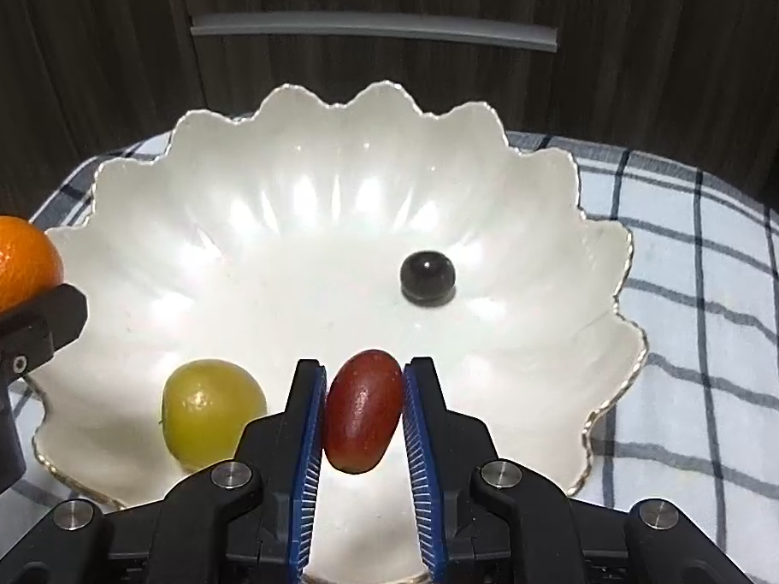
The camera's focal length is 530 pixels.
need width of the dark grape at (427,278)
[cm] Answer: 2.9 cm or so.
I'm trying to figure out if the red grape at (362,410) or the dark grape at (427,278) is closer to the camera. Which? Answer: The red grape, by the look of it.
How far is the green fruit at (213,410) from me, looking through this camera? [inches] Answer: I'd say 7.4 in.
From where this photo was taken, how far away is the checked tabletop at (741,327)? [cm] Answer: Roughly 24.6 cm from the viewpoint.
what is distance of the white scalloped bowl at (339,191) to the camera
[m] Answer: It's roughly 0.327 m from the lens.
